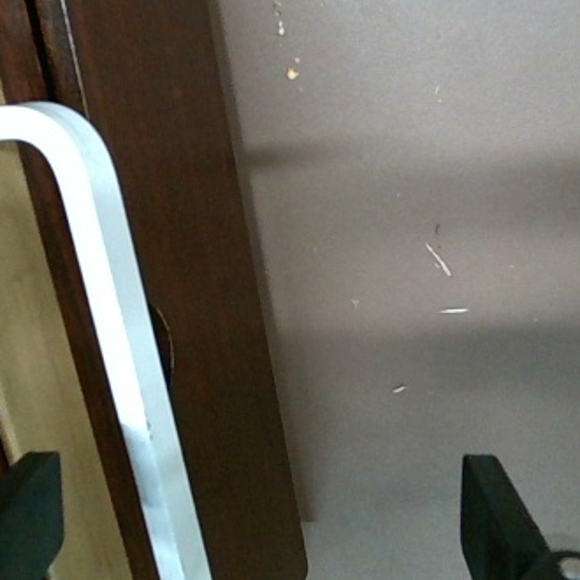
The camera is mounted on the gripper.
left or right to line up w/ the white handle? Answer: Left.
